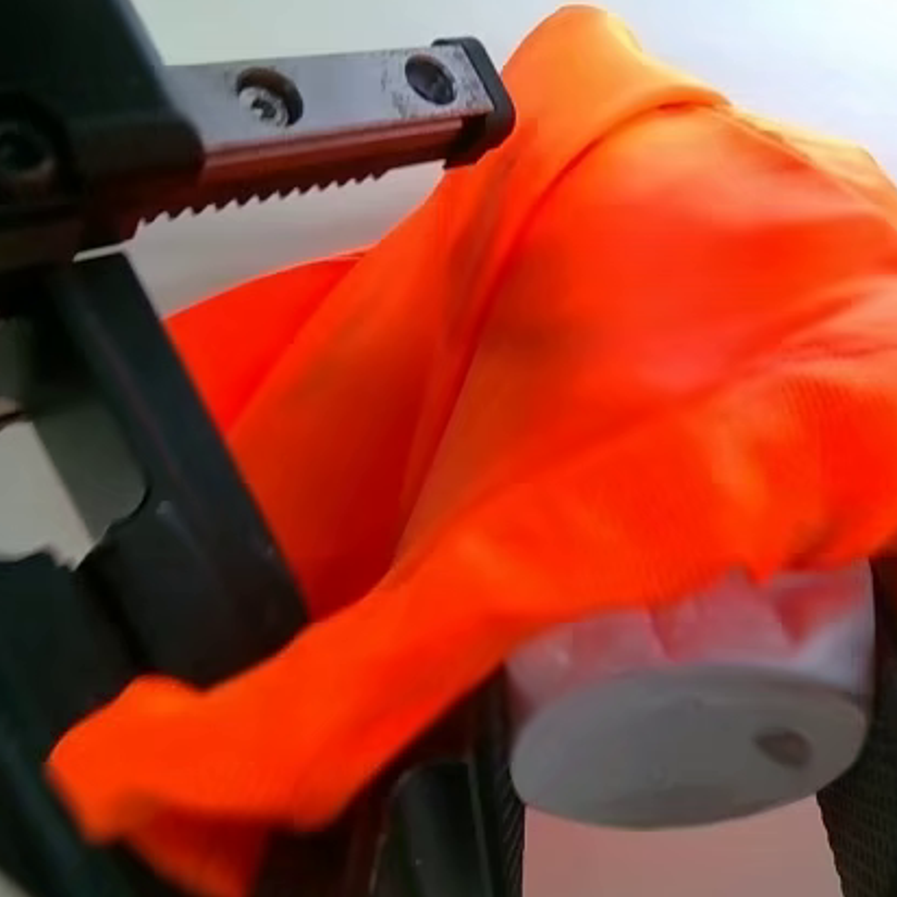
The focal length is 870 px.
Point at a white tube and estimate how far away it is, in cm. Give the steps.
Position in the image: (695, 699)
Edge pixels: (514, 722), (871, 685)
Apparent size = √((871 − 514)² + (722 − 685)²) = 359 px
Actual size ≈ 2.8 cm
Depth = focal length × actual size / apparent size = 870 × 2.8 / 359 = 6.8 cm
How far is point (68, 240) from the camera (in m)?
0.071
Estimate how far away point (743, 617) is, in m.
0.062
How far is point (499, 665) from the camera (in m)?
0.063
